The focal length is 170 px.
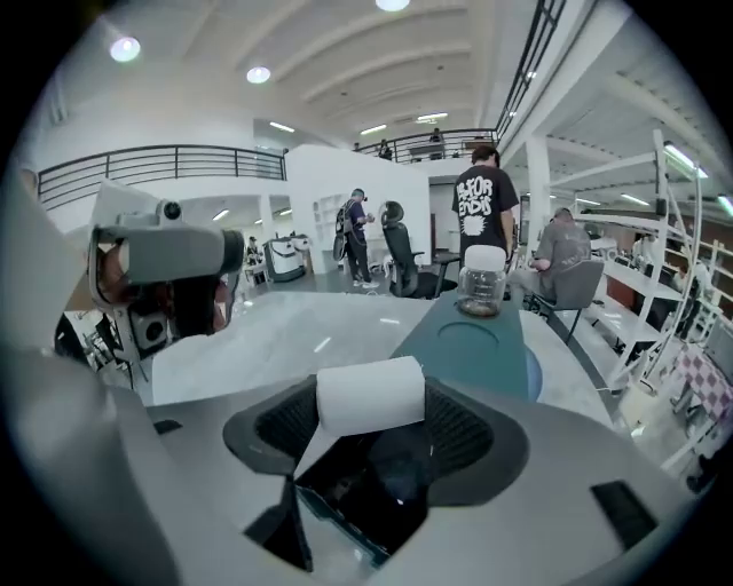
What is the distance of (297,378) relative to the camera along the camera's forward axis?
0.966ft

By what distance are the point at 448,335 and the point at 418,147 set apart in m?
6.145

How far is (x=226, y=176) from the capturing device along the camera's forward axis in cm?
297.8

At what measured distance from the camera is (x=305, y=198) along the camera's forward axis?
4.251 m

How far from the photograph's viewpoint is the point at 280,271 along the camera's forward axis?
12.525 ft

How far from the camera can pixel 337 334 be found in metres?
0.430

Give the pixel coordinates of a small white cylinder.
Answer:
[369, 393]

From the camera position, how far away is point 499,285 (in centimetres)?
22.1

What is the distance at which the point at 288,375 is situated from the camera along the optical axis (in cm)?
30.7

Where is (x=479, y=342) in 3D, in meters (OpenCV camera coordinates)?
(0.138, 0.062, 0.193)

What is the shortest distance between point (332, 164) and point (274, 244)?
2421mm

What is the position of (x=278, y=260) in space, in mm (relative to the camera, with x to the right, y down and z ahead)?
(-2154, -798, 3781)

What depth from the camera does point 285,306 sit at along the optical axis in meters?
0.644

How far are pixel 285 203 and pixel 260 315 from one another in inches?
234.32

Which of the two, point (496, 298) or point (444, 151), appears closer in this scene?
point (496, 298)

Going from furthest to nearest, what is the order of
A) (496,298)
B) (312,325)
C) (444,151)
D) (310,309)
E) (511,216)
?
(444,151)
(511,216)
(310,309)
(312,325)
(496,298)

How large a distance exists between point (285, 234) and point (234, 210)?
74.47 inches

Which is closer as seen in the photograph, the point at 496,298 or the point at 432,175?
the point at 496,298
